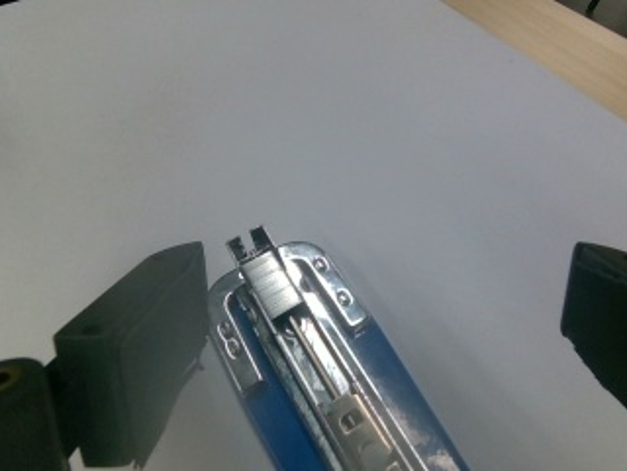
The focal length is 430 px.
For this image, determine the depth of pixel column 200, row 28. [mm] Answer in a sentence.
It's about 305 millimetres away.
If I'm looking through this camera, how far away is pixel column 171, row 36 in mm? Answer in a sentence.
The camera is 303 millimetres from pixel column 171, row 36.
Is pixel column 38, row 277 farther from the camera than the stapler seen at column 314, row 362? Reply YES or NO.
YES
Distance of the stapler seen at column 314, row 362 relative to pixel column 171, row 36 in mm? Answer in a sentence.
That's roughly 265 millimetres.
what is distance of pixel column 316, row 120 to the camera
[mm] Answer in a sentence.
Pixel column 316, row 120 sits about 241 millimetres away.
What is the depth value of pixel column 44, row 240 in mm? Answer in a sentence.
I'd say 213 millimetres.
